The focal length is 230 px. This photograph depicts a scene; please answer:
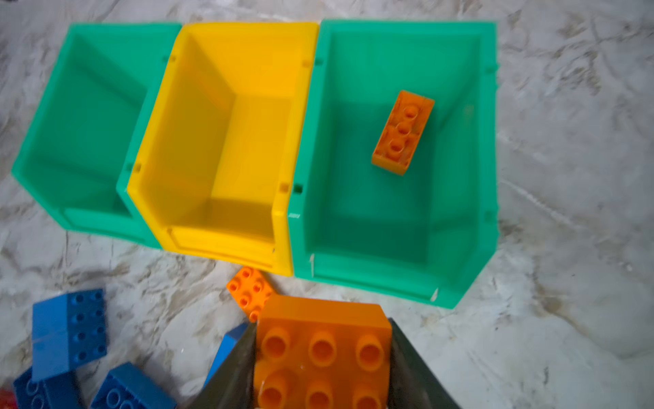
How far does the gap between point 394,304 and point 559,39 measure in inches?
11.29

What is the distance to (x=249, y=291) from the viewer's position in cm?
21.0

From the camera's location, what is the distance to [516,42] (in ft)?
0.748

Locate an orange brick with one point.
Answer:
[322, 350]

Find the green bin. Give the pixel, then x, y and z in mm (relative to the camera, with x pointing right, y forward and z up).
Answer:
(460, 280), at (89, 147, -46)

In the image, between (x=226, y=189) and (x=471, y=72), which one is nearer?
(x=471, y=72)

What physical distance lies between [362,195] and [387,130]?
58 millimetres

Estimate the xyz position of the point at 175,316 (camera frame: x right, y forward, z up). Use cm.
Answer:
(-14.6, 22.7, -10.5)

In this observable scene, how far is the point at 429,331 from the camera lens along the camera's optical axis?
7.50 inches

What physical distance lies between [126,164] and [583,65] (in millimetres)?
407

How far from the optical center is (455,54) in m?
0.170

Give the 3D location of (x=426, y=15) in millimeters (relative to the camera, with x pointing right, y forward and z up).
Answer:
(114, 248, 190)

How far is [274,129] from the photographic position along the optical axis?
249 millimetres

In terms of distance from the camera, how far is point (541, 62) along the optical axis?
0.722 ft

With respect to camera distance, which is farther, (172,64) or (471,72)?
(172,64)

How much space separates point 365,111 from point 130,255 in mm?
288

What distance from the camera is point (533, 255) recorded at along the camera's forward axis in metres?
0.190

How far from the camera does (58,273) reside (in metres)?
0.258

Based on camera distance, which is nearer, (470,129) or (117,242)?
(470,129)
